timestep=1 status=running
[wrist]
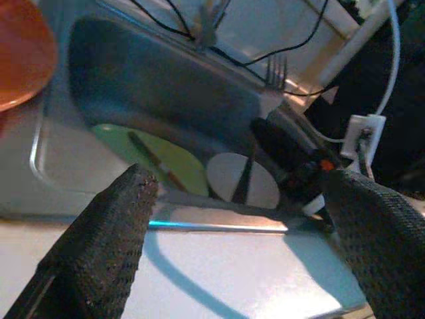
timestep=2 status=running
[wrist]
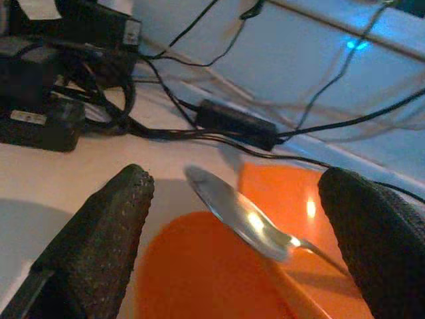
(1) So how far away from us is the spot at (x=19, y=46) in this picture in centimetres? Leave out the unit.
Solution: 21.7
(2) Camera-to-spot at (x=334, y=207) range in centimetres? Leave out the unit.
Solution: 9.3
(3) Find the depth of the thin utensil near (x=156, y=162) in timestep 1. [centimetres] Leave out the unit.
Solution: 48.6
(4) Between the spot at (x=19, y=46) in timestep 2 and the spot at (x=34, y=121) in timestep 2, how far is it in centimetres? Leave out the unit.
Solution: 6.0
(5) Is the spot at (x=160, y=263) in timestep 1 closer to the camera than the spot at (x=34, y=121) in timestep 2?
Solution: yep
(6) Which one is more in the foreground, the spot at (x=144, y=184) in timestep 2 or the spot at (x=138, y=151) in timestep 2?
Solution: spot at (x=144, y=184) in timestep 2
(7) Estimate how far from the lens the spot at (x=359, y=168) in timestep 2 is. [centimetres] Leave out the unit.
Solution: 44.0
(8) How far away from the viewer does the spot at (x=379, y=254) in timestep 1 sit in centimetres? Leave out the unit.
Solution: 6.9
